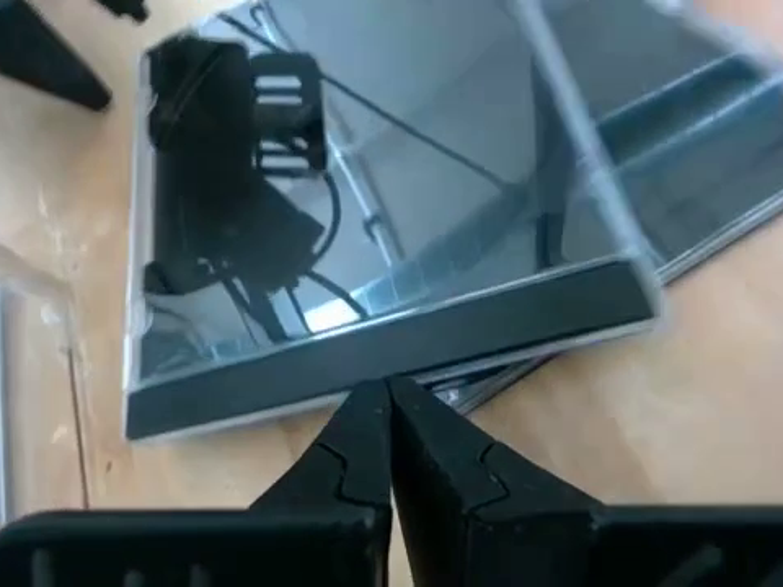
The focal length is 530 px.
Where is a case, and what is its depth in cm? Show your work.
Pixel: (384, 229)
Endpoints: (130, 234), (601, 142)
Size in pixels = √((601 − 130)² + (234 − 142)²) = 480 px
True size ≈ 14.8 cm
Depth = focal length × true size / size in pixels = 530 × 14.8 / 480 = 16.3 cm
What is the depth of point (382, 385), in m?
0.102
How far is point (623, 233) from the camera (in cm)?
12.4
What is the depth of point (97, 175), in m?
0.216
